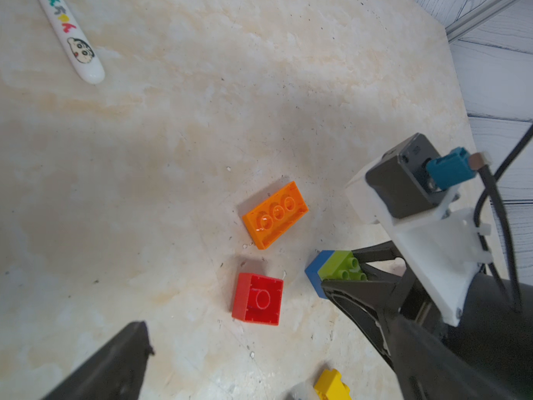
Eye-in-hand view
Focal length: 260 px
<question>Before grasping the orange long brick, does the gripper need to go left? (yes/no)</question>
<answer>no</answer>
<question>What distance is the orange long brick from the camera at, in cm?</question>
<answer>23.3 cm</answer>
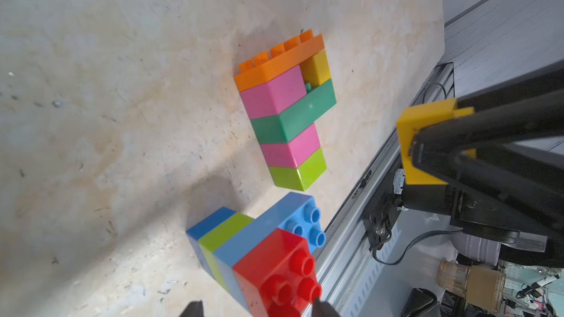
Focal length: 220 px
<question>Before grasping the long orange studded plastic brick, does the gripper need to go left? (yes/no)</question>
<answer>no</answer>
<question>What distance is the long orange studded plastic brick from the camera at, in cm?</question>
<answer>13.7 cm</answer>
